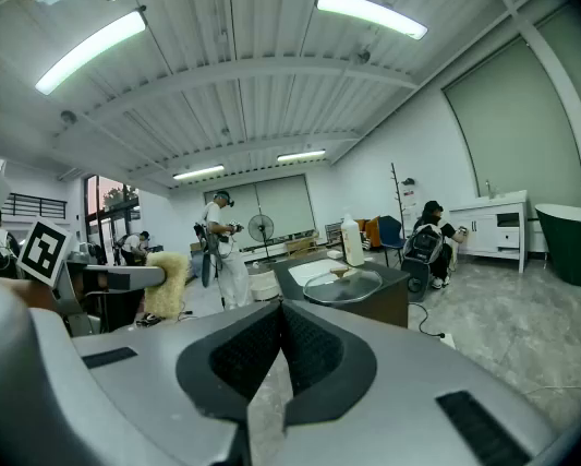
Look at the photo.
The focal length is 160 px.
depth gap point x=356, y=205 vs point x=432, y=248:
322 centimetres
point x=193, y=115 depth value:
189 centimetres
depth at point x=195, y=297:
278 centimetres
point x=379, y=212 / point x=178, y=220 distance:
578 centimetres
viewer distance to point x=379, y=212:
374 centimetres
